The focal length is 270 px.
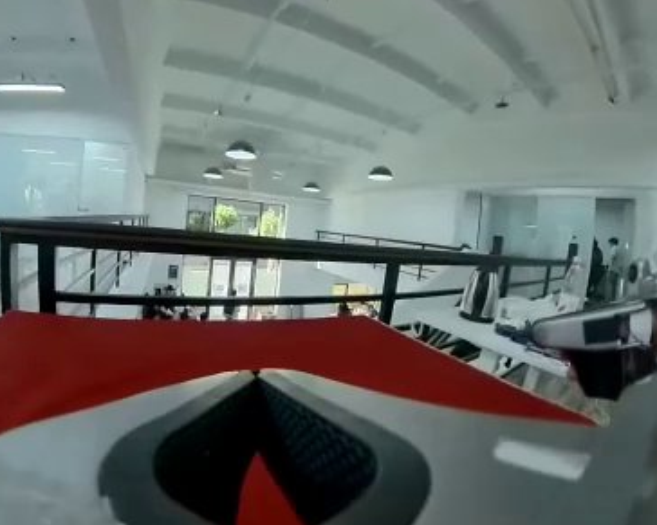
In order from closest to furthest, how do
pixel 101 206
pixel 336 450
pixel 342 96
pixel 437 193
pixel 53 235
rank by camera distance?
pixel 336 450 < pixel 53 235 < pixel 101 206 < pixel 342 96 < pixel 437 193

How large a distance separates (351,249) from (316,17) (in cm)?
345.8

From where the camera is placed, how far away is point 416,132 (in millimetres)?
6093

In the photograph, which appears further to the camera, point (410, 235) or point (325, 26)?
point (410, 235)

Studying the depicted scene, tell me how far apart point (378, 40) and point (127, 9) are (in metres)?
3.443

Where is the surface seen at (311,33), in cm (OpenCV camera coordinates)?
(-4.4, -296.7, 291.4)

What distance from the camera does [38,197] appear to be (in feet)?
10.087

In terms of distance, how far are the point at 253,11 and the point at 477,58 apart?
325.9 cm

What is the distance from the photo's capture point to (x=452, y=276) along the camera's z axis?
14.758 feet

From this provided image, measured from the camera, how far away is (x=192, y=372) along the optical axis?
0.498 m

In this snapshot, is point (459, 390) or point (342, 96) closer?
point (459, 390)

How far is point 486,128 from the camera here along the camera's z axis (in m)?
4.926

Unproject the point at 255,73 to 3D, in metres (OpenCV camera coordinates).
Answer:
(-1.101, -3.299, 3.976)

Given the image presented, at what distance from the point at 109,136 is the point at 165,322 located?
529.8 cm

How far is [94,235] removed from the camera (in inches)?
24.27

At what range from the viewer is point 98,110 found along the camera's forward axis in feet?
11.016

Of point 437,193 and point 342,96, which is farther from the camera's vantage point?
point 437,193

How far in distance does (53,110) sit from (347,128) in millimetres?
6313

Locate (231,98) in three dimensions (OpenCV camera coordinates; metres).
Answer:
(-1.772, -3.296, 4.621)

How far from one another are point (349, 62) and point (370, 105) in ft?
5.207

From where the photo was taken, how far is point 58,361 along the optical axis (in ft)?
1.188

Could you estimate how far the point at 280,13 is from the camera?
2.646 m

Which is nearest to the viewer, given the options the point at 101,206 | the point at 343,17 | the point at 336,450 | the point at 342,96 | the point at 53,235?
the point at 336,450
